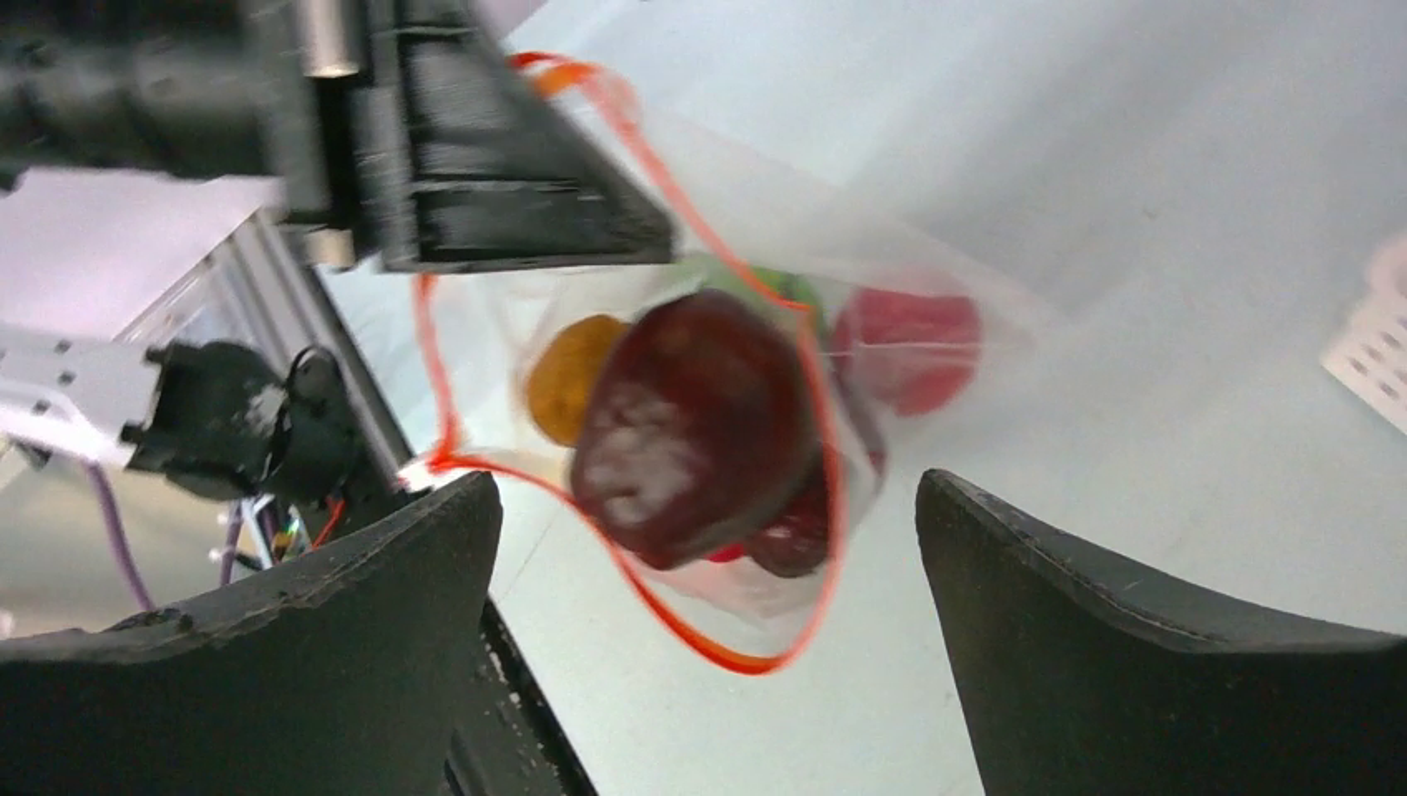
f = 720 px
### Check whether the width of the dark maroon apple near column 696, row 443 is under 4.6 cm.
no

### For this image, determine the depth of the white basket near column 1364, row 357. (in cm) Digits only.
32.1

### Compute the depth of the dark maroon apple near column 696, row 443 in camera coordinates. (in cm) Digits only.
19.6

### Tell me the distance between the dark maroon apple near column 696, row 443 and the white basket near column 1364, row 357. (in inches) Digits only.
12.9

